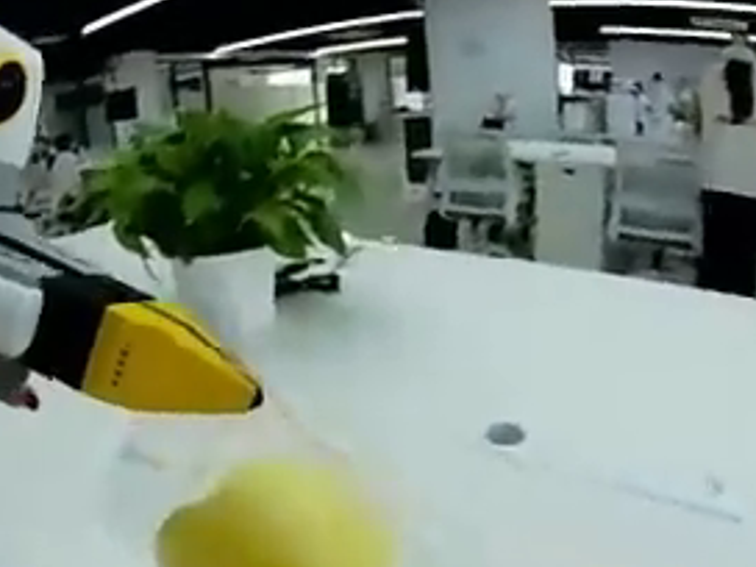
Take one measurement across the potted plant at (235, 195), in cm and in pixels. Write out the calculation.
Real span ≈ 26.7 cm
Endpoints: (170, 256), (313, 124)
Apparent span = √((313 - 170)² + (256 - 124)²) = 195 px
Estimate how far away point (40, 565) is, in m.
0.421
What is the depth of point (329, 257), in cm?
110.2
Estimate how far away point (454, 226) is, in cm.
349.9
